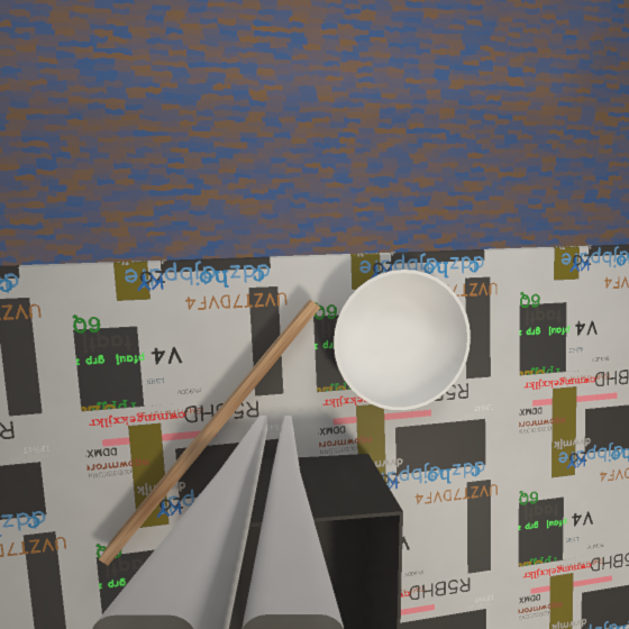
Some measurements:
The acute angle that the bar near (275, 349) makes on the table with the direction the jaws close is 51 degrees.
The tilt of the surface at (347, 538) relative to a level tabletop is 0 degrees.
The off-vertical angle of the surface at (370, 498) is 0 degrees.
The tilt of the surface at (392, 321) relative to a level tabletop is 0 degrees.
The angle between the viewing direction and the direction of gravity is 9 degrees.
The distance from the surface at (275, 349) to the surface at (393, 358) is 0.120m.
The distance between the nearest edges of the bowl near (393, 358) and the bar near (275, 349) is 0.019m.
